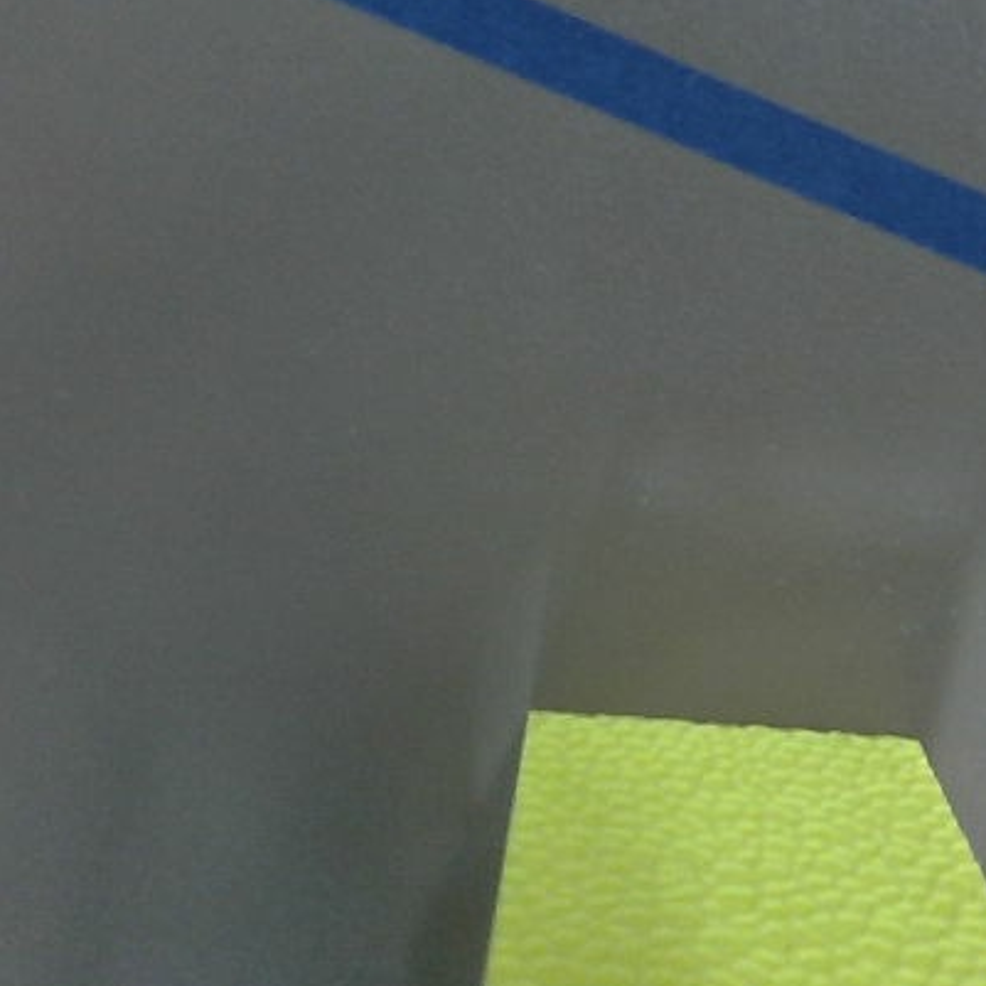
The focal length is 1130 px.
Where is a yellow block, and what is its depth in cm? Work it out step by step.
Pixel: (709, 874)
Endpoints: (505, 867), (977, 867)
Size in pixels = 977 - 505 = 472 px
Physical size ≈ 6.0 cm
Depth = focal length × physical size / size in pixels = 1130 × 6.0 / 472 = 14.4 cm
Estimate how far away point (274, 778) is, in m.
0.175
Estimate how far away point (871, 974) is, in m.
0.124
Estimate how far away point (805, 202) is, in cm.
15.7
